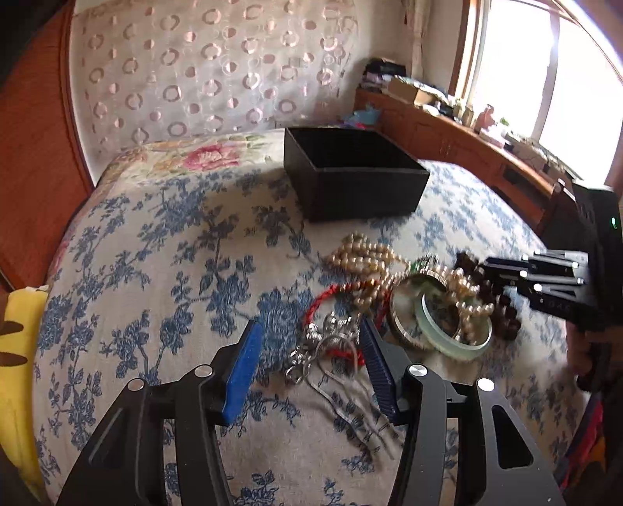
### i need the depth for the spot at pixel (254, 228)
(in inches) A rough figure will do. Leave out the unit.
8

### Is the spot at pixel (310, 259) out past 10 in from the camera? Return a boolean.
False

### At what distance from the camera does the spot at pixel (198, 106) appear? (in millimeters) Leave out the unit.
1431

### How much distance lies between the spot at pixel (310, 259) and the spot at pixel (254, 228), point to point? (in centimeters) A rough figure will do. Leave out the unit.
6

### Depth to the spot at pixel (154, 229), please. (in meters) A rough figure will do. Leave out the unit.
0.20

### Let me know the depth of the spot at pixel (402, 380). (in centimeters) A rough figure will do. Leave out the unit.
8

